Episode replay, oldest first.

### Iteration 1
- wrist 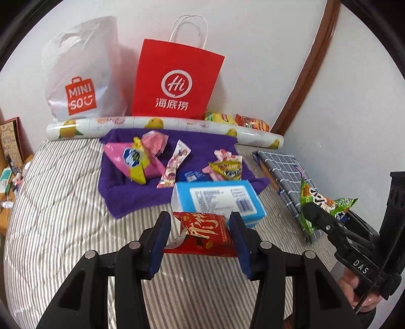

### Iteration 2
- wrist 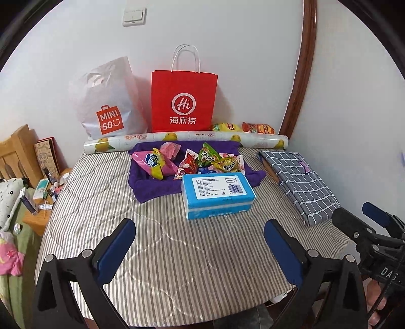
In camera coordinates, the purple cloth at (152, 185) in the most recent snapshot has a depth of 14.0 inches.
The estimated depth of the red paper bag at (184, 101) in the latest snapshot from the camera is 19.4 inches.
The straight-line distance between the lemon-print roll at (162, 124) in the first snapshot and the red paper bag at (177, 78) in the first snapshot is 5.2 inches.
